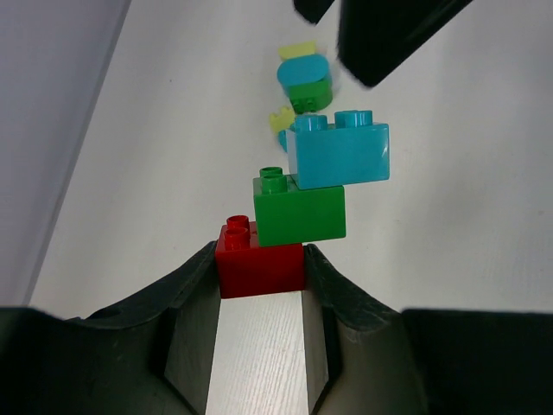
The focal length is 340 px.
Prompt: Quick one: the spot at pixel (50, 290) nearer the lens than the spot at pixel (303, 285)?
Response: No.

Prompt: How far is the spot at pixel (265, 105) to the spot at pixel (143, 17)? Report lengths in inches. Digits only.
Response: 11.5

Prompt: Estimate the distance between the camera and the spot at pixel (143, 17). Report lengths in inches. Digits only.
Response: 21.5

